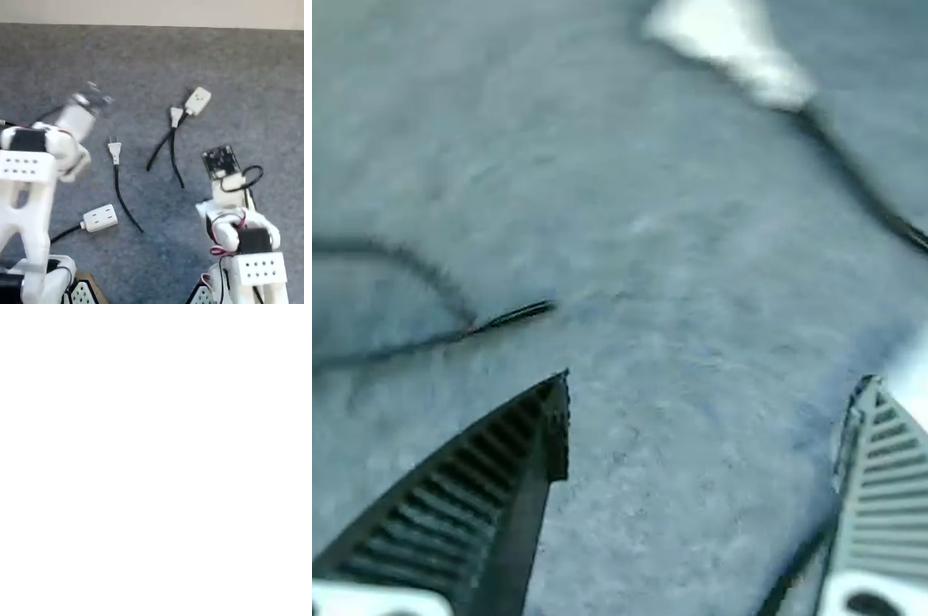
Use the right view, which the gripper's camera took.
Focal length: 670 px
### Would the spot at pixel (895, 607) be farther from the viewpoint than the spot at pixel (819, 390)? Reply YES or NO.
NO.

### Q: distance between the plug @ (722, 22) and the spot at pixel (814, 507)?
15.3 centimeters.

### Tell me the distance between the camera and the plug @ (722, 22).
20.8 centimeters.

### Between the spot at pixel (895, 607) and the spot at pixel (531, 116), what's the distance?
18.6 centimeters.

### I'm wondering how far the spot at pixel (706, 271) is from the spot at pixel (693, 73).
6.3 centimeters.

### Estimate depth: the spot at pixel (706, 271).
21.4 centimeters.

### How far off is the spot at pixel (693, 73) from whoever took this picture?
21.1 centimeters.

